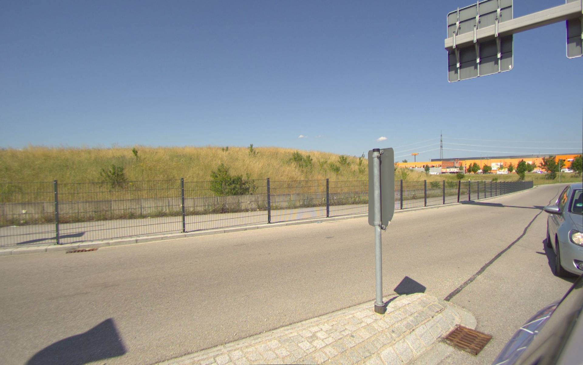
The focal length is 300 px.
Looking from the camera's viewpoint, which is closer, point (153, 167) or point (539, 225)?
point (539, 225)

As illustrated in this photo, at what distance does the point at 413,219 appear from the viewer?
35.1ft

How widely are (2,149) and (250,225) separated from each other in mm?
20064

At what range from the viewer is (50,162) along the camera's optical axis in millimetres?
17973

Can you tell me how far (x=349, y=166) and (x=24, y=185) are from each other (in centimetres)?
2587

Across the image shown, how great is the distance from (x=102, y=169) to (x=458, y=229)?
613 inches

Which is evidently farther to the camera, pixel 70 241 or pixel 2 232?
pixel 2 232

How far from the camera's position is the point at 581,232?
4.43 meters

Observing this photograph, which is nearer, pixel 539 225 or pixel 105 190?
pixel 539 225

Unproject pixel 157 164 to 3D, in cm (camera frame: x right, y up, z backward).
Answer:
(-760, 85, -1764)

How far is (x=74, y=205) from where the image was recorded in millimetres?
10732

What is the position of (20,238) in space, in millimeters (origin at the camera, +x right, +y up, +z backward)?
(-6523, -1386, -7355)

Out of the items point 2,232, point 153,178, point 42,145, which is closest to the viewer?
point 2,232

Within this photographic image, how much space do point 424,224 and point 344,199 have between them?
8713 mm

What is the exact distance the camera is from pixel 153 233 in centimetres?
773

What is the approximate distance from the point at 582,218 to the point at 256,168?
1965cm

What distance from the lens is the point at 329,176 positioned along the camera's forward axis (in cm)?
2733

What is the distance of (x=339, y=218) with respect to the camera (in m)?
10.5

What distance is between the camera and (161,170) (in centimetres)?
1771

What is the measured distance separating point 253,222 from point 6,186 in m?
9.77

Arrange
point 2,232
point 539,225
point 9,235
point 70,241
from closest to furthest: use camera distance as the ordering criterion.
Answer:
point 70,241 → point 9,235 → point 2,232 → point 539,225

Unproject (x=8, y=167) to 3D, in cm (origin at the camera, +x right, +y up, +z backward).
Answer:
(-1290, 50, -1396)

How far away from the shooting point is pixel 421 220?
10.4 metres
